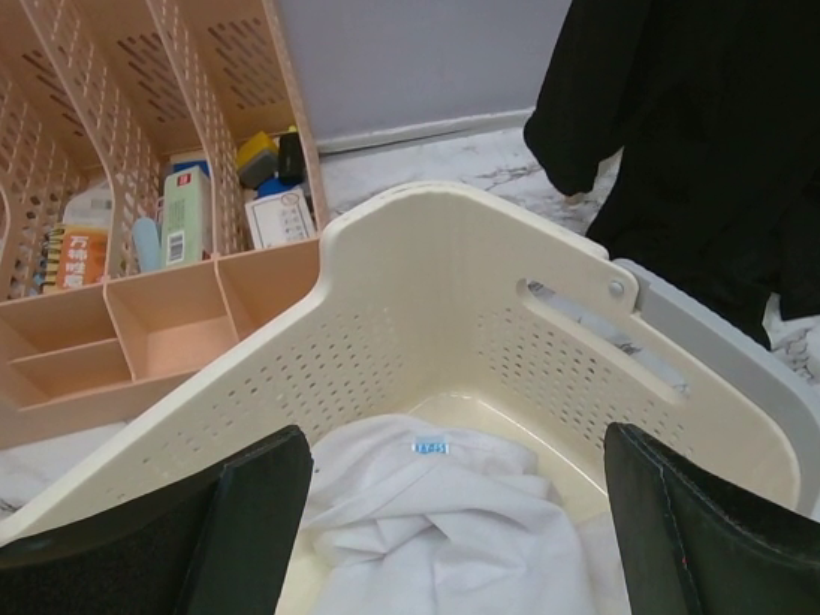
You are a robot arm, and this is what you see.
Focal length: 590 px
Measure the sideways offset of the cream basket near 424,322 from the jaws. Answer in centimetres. left 3.1 centimetres
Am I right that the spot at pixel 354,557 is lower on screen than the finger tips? yes
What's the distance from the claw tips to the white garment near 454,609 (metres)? 0.217 metres
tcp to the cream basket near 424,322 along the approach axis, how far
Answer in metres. 0.193 metres
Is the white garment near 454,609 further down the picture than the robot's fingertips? yes
